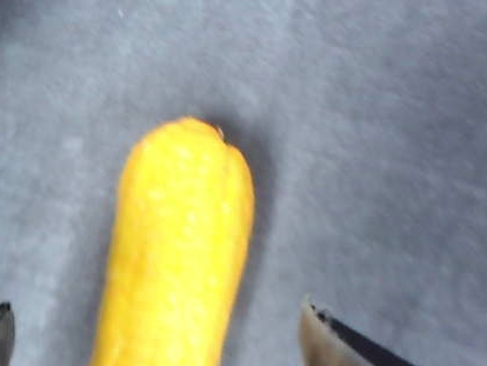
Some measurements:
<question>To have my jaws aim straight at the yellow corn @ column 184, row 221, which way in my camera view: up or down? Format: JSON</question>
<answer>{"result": "up"}</answer>
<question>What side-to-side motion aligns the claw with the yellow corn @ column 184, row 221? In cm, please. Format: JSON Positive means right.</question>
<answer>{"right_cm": 0.4}</answer>
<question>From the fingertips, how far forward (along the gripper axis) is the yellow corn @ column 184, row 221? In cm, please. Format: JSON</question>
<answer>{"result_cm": 3.2}</answer>
